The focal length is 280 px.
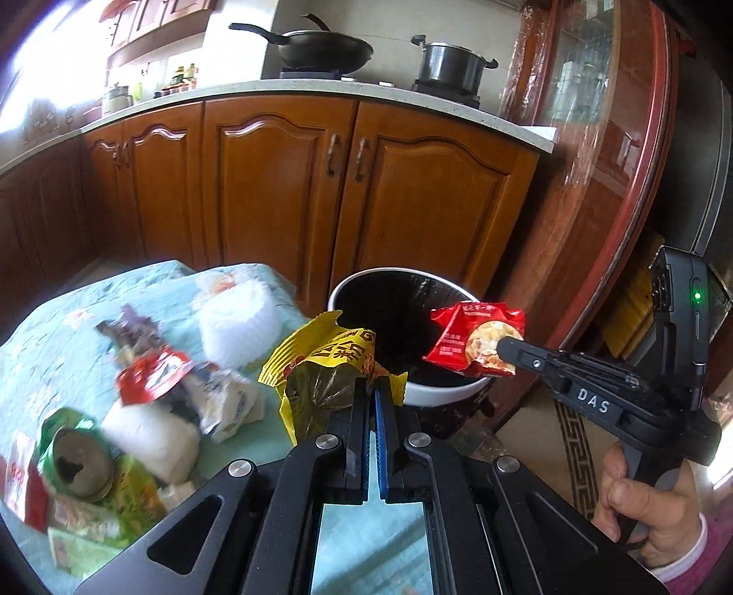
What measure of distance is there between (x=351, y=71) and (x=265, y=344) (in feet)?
3.11

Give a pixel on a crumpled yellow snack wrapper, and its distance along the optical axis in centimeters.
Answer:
(326, 361), 11.3 centimeters

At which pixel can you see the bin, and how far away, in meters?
[440, 396], 0.245 meters

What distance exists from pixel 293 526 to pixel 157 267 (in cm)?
56.5

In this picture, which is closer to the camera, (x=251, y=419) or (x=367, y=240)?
(x=251, y=419)

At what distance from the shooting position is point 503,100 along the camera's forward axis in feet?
2.68

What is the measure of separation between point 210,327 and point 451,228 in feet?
2.11

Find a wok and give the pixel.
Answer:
(321, 46)

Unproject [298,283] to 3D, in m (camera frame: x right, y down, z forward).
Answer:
(-0.232, -0.095, 0.875)

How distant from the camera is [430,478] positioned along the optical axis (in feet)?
0.21

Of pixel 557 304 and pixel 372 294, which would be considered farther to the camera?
pixel 557 304

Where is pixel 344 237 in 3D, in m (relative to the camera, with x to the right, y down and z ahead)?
(-0.074, -0.208, 0.758)

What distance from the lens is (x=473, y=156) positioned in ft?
1.88

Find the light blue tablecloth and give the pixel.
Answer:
(55, 321)

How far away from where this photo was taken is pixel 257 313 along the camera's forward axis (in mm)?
229

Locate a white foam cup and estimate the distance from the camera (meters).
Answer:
(241, 325), 0.220 meters

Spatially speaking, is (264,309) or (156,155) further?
(156,155)

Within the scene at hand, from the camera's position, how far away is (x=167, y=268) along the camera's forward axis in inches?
16.85

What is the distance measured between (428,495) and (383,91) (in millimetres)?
685

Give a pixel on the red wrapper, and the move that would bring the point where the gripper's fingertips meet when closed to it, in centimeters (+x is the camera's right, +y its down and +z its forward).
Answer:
[477,339], offset (8.5, -1.4, 8.7)

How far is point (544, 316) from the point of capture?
2.151 ft

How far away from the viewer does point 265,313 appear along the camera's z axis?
23.3 cm

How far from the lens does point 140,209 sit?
0.76 meters
